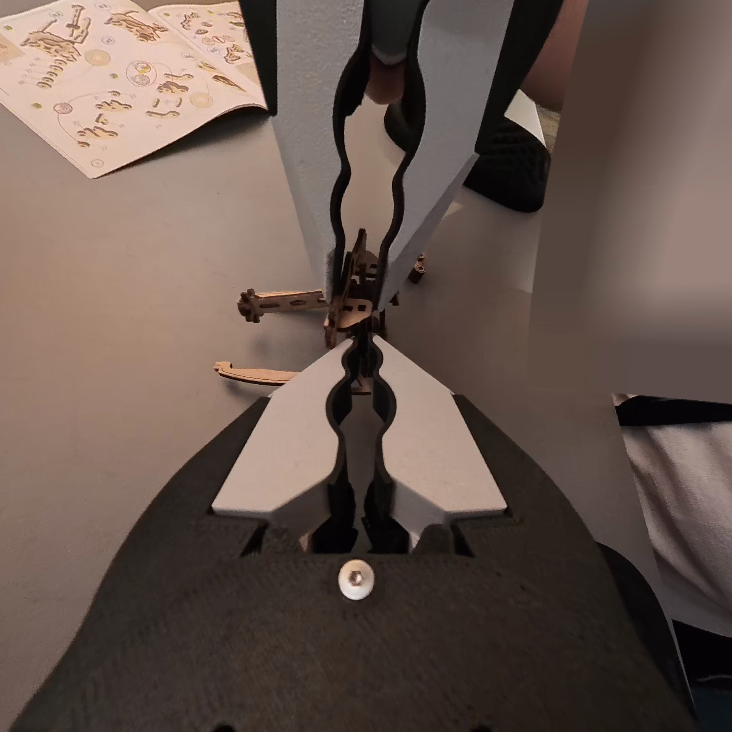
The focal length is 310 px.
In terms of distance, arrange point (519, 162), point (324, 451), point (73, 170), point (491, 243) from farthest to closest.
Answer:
point (519, 162) > point (491, 243) > point (73, 170) > point (324, 451)

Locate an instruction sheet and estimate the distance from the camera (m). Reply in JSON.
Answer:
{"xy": [119, 78], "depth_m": 0.215}

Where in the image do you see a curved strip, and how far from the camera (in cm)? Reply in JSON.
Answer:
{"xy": [253, 373], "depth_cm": 15.3}

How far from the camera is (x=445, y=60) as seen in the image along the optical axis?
0.300ft

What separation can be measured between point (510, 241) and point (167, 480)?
0.31m

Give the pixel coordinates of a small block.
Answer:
(418,271)

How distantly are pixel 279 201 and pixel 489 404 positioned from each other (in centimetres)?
20.6

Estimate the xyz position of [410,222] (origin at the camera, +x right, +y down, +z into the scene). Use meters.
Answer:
(0.016, -0.051, 0.110)

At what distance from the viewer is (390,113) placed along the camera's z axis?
11.43 inches

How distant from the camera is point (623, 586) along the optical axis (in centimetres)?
16.0

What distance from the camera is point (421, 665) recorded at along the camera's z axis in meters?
0.04

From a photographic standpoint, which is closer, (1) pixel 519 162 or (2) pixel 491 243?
(2) pixel 491 243

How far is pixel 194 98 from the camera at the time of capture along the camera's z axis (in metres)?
0.22

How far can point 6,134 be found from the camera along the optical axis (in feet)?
0.60

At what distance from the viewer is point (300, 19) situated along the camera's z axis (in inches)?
3.45

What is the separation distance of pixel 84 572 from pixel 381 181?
0.31m

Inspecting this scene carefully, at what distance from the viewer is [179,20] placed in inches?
10.56

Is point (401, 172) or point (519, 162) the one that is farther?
point (519, 162)

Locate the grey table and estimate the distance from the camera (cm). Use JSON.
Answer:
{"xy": [119, 276], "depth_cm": 16.8}

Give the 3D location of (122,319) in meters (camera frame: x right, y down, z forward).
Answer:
(-0.126, -0.024, 0.159)

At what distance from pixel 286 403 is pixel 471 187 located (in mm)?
303
